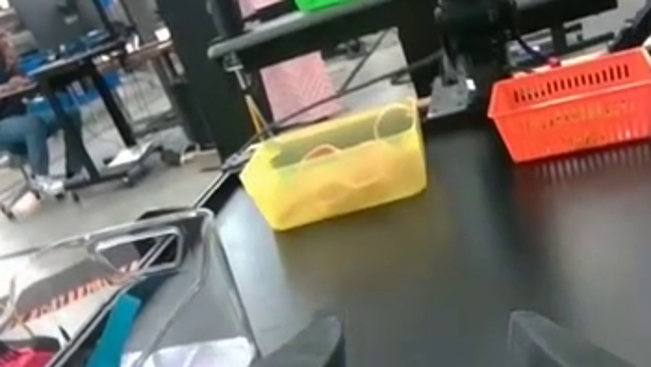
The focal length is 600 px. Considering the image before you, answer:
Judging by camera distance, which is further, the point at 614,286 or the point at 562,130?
the point at 562,130

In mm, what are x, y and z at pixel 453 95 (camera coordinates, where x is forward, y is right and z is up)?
(791, 169, 115)

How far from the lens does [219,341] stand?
1.514 ft

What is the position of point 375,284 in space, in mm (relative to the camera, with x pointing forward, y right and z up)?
(465, 40, -79)

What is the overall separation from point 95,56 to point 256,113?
342.4cm

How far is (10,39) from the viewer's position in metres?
4.307

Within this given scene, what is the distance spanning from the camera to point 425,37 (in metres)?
1.095

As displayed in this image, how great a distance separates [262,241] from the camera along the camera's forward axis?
621 mm

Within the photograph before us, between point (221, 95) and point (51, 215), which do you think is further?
point (51, 215)

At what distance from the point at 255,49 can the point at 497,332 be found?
911 mm

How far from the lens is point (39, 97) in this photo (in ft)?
15.050

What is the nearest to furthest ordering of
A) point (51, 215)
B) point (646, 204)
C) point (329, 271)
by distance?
point (646, 204) < point (329, 271) < point (51, 215)

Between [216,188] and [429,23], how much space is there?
52.5 cm

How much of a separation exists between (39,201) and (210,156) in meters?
1.648

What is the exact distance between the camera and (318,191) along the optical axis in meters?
0.607

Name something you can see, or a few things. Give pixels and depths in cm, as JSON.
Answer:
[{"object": "seated person", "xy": [4, 63], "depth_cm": 433.8}]

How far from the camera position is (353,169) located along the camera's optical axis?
593mm

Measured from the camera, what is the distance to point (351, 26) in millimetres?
1115
